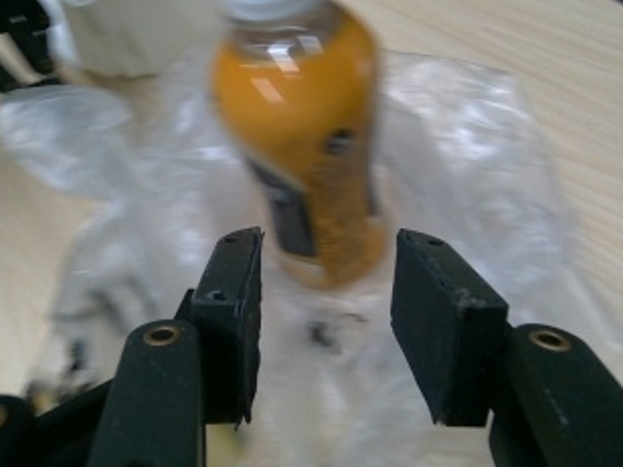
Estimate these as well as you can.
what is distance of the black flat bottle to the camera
I don't see a black flat bottle.
